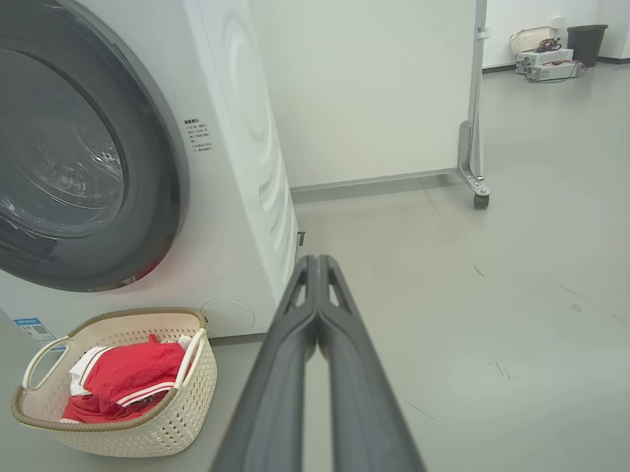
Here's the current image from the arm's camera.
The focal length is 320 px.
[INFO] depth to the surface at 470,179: 1.09 m
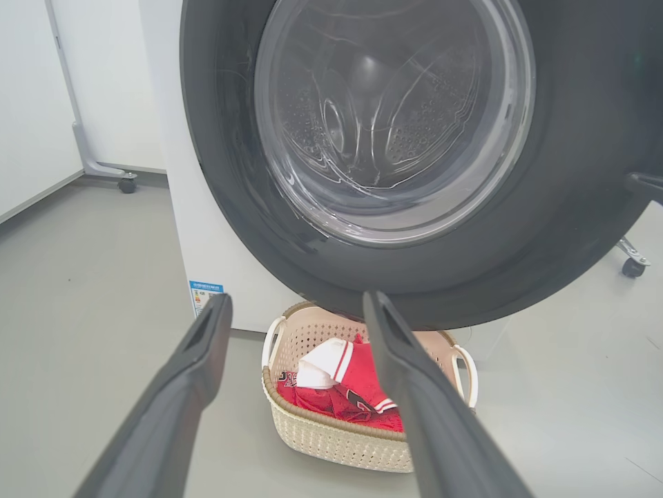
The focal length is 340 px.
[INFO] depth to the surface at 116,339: 0.55 m
